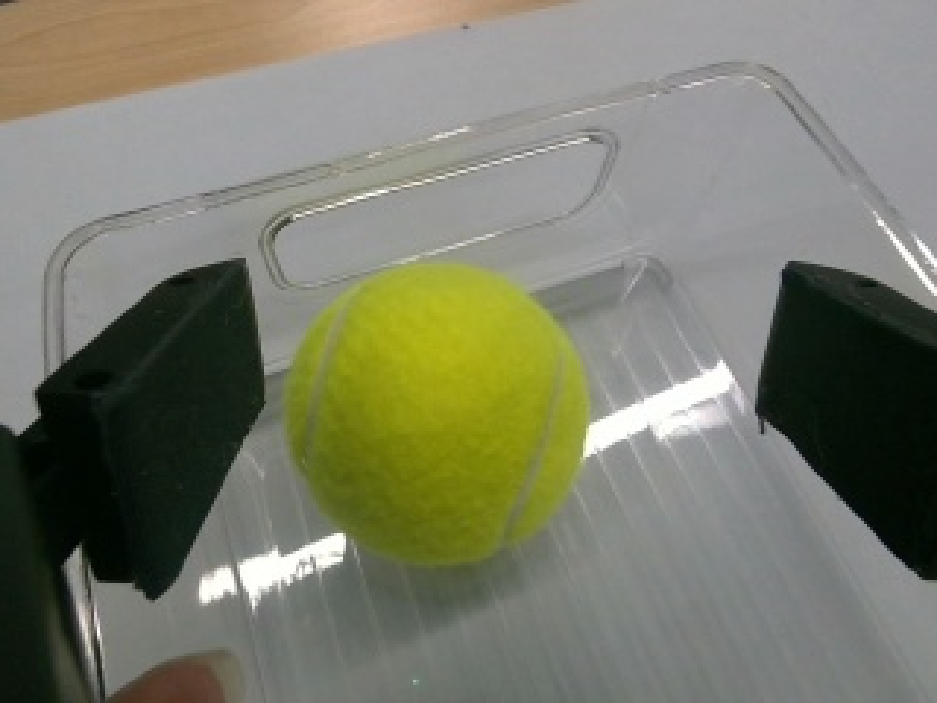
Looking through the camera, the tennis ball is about 11.5 cm away.
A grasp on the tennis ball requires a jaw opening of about 6.2 cm.
